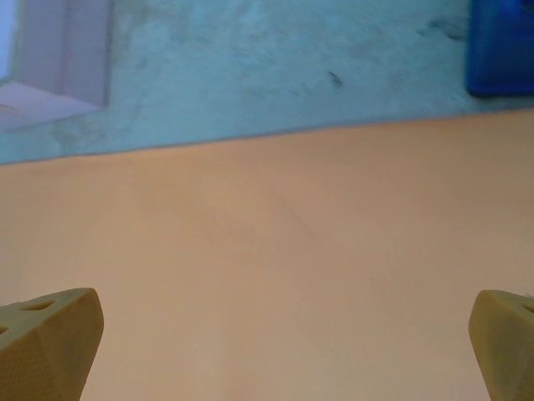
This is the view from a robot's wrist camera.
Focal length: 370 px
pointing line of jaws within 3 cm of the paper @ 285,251 No.
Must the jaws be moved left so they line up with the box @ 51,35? Yes.
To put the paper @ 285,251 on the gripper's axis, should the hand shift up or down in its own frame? Down.
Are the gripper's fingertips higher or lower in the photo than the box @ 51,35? Lower.
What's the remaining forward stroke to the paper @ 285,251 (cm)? Roughly 9.8 cm.
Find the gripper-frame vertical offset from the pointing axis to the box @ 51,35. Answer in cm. Up by 4.4 cm.
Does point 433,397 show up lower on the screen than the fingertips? Yes.
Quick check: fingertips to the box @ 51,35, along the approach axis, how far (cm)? Roughly 20.0 cm.
